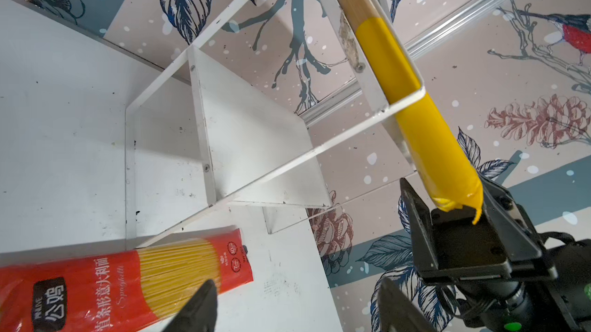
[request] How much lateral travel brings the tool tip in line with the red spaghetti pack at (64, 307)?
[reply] Just about 20.1 centimetres left.
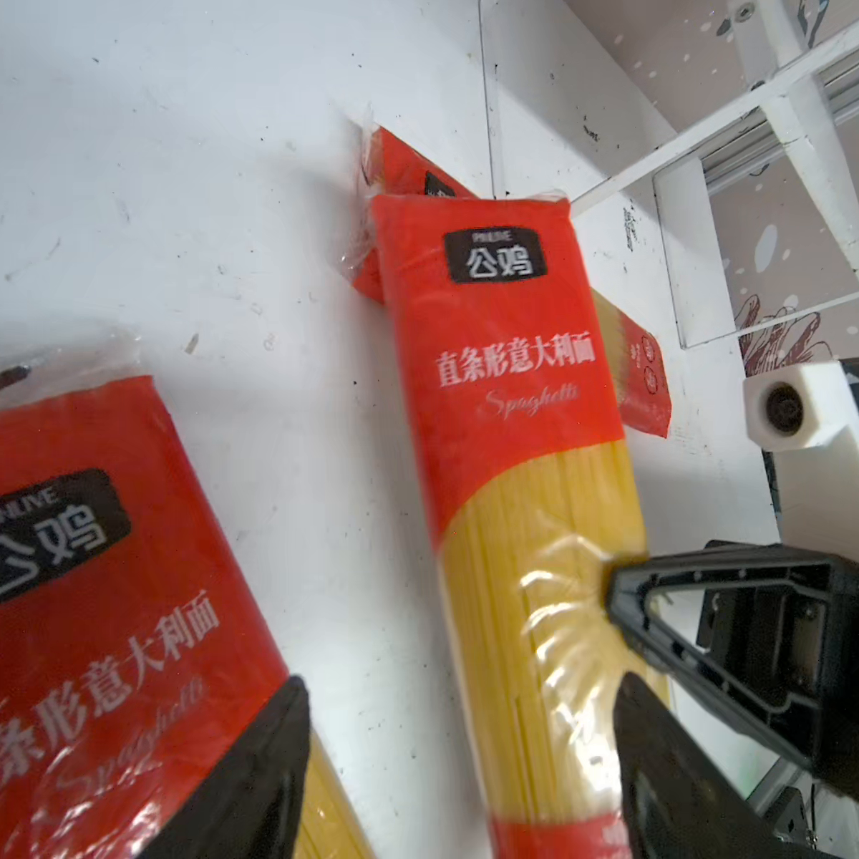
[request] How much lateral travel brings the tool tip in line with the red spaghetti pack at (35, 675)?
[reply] Just about 9.6 centimetres left.
